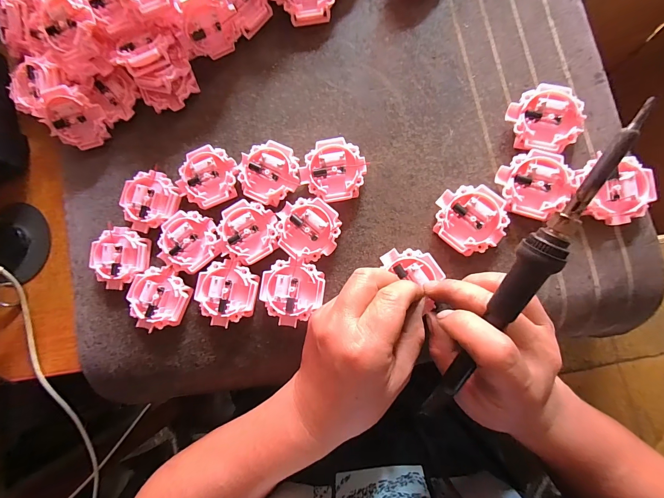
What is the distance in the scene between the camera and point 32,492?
385mm

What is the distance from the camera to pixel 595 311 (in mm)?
247

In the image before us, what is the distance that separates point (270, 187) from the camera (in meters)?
0.27

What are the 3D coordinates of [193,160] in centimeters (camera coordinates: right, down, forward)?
(-12.3, -7.8, 27.4)

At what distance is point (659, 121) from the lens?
0.60m

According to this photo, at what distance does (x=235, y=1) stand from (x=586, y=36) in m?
0.31

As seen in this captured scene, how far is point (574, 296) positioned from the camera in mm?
242

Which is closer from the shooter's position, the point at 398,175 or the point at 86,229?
the point at 398,175

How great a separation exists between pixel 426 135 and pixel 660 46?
2.217ft

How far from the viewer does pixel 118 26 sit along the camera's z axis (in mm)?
265

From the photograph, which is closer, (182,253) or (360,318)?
(360,318)

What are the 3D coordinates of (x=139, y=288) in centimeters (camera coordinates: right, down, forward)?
(-16.8, 3.4, 27.0)

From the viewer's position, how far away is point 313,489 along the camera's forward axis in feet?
0.87

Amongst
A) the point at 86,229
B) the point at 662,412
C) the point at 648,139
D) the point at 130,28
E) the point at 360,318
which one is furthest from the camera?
the point at 662,412

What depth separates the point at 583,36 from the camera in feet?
0.85

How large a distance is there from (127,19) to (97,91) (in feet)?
0.24

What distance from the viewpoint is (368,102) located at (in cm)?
27.5

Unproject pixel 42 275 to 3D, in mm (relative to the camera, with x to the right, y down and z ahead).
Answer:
(-288, 27, 306)

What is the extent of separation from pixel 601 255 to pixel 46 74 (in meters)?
0.50

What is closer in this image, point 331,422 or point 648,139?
point 331,422

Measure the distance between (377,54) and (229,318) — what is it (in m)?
0.27

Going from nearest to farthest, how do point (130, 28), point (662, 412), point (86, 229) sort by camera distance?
point (130, 28), point (86, 229), point (662, 412)

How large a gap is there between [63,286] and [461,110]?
406 mm
